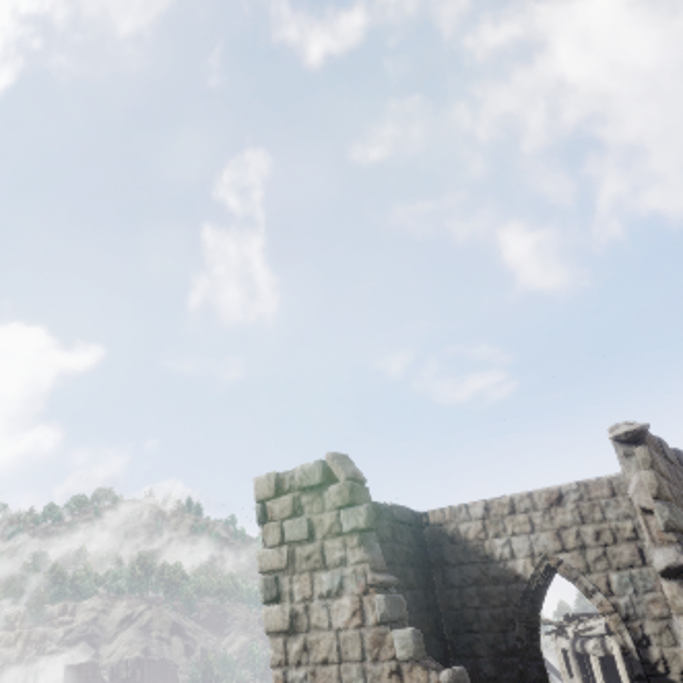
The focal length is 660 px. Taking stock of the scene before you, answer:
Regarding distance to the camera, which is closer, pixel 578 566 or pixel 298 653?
pixel 298 653

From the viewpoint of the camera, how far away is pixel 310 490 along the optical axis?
1198cm

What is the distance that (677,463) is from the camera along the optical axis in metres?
13.5

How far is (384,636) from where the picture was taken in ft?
35.1

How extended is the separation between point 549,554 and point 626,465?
4.50m

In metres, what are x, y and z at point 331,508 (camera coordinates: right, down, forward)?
(-0.34, 2.66, 11.68)

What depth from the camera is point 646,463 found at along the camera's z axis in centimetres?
1121

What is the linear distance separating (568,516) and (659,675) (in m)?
2.76

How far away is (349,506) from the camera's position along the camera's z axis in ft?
37.8

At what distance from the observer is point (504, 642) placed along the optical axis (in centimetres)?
1539

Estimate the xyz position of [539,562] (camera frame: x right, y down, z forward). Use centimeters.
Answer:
(370, 427, 1533)

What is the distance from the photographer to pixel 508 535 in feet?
52.0

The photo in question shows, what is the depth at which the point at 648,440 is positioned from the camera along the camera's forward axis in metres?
11.9

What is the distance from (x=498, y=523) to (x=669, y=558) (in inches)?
226

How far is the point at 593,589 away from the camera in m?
14.8

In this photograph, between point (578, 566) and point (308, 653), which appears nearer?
point (308, 653)

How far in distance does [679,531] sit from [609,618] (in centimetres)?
460

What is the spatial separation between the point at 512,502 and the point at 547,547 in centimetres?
104

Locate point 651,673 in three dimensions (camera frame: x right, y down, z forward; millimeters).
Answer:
(5118, 5616, 14077)

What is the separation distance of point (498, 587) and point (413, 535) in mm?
1882
